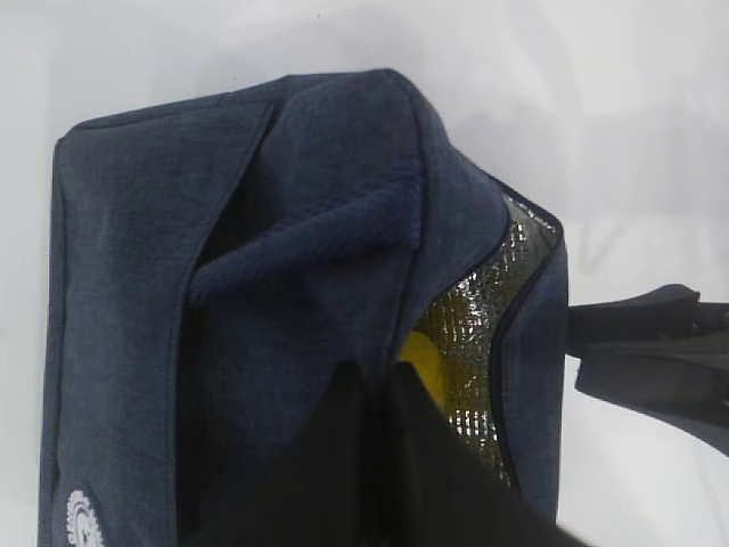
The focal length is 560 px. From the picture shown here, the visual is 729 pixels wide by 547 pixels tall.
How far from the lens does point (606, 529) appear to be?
398 millimetres

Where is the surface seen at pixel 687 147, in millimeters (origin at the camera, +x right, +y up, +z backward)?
(261, 87, -458)

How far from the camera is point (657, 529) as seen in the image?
41.4 centimetres

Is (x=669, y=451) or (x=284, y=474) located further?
(x=669, y=451)

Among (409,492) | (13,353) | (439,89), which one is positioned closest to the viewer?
(409,492)

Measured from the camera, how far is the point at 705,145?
0.465 meters

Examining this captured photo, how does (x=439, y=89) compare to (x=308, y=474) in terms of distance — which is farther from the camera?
(x=439, y=89)

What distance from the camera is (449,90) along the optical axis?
386 millimetres

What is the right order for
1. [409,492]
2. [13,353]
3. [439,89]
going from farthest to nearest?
[439,89] → [13,353] → [409,492]

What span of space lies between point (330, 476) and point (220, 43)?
31.2 cm

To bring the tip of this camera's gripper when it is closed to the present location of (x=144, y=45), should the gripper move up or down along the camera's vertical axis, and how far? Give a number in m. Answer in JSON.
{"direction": "up", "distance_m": 0.150}

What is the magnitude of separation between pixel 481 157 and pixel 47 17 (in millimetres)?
272

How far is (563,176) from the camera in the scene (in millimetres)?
412

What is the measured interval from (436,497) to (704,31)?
0.546 m

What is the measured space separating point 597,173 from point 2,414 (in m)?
0.404

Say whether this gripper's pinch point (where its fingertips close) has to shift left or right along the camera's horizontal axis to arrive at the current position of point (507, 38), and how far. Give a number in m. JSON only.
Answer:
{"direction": "right", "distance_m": 0.101}

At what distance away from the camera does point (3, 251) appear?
0.282m

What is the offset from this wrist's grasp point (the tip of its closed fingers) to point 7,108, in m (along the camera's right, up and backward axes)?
(-0.186, 0.107, -0.171)

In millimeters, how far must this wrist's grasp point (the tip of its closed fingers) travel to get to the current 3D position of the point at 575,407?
323

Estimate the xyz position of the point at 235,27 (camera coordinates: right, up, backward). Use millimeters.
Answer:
(-78, 136, -339)

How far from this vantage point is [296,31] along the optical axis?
353 mm

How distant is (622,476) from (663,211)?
0.202m

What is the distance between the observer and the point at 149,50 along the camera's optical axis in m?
0.320

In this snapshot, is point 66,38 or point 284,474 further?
point 66,38

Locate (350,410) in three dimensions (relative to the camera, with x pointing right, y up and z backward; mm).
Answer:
(-2, -26, -94)

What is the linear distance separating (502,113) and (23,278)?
314 millimetres

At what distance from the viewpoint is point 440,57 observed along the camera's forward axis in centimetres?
38.7
